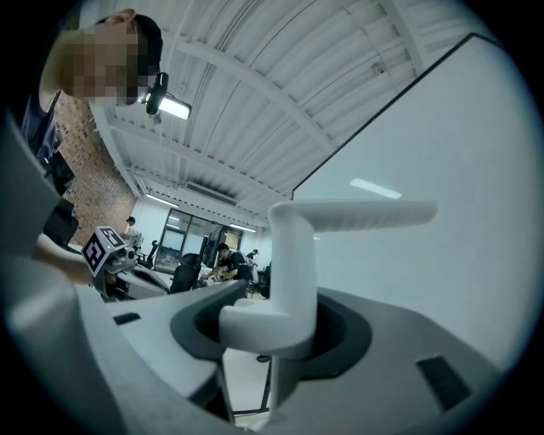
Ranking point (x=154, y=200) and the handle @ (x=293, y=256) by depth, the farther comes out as point (x=154, y=200).
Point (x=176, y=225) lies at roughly 392 cm from the camera.
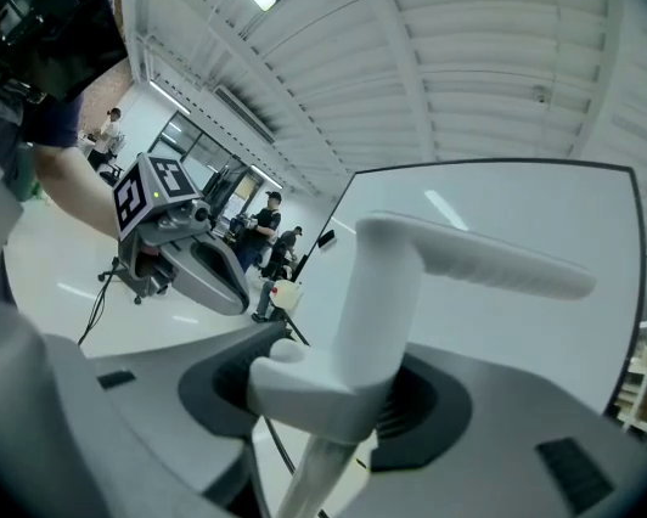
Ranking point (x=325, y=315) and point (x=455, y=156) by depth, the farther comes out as point (x=455, y=156).
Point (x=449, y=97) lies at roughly 107 cm from the camera.
